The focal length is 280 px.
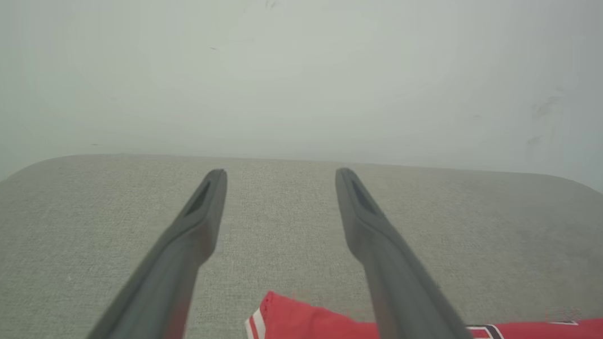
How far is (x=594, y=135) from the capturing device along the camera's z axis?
30.13 inches

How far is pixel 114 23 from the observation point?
1.631 ft

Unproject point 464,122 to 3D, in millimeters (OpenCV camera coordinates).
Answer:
(405, -118, 699)

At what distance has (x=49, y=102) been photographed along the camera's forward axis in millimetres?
556

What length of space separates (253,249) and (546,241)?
385 mm

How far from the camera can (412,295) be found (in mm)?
62

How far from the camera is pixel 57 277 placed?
244mm

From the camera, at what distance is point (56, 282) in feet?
0.788

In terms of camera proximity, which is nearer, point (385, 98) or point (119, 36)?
point (119, 36)

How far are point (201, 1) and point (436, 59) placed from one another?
0.502 metres

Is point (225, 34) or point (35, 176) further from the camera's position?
point (225, 34)

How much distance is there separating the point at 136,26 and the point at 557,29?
0.900m

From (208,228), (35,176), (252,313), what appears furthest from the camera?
(35,176)

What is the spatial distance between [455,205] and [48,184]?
1.921ft

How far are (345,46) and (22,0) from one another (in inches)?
24.43

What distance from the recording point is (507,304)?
282mm

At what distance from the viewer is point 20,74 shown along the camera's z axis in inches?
20.48

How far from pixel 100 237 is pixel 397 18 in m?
0.621

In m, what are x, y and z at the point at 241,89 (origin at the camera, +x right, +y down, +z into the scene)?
(-0.131, -0.174, 0.592)

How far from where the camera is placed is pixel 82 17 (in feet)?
1.590

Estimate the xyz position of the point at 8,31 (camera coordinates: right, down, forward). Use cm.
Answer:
(-56.9, -26.6, 47.9)

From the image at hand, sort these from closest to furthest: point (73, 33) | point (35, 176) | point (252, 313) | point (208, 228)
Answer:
point (208, 228) → point (252, 313) → point (35, 176) → point (73, 33)

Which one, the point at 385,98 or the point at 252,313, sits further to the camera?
the point at 385,98
